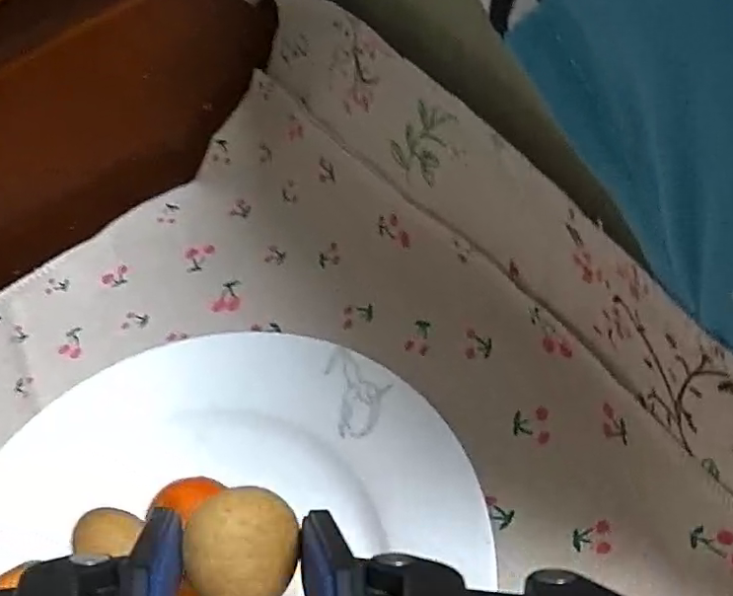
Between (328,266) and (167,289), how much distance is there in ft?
0.256

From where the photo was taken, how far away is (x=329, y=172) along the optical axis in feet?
0.967

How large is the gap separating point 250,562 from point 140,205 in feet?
0.938

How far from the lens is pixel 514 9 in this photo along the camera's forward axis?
15.0cm

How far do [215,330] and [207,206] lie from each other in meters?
0.080

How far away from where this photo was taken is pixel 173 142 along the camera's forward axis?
368 mm

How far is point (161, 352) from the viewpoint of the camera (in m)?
0.273

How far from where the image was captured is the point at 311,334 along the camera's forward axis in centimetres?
28.2

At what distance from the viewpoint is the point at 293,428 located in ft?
0.789

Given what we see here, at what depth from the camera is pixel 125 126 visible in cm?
35.4

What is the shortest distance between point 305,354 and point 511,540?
9.6 cm

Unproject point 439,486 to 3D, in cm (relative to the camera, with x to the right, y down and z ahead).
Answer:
(2.2, 5.3, 20.4)

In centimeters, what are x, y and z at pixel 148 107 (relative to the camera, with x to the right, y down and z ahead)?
(-10.7, -9.8, 35.1)

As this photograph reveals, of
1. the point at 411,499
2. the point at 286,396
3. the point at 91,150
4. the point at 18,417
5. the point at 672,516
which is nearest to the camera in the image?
the point at 672,516

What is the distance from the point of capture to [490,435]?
22.4 cm

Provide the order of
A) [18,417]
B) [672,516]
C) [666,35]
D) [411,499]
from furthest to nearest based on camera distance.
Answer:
[18,417] → [411,499] → [672,516] → [666,35]

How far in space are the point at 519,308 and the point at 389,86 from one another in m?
0.087

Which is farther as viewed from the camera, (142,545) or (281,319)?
(281,319)

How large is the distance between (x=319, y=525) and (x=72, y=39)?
28.2cm

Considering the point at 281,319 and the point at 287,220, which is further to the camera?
the point at 287,220

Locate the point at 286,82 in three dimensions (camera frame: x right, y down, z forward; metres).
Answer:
(-0.035, -0.100, 0.330)

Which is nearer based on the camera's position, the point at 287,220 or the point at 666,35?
the point at 666,35

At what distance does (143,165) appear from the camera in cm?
37.0
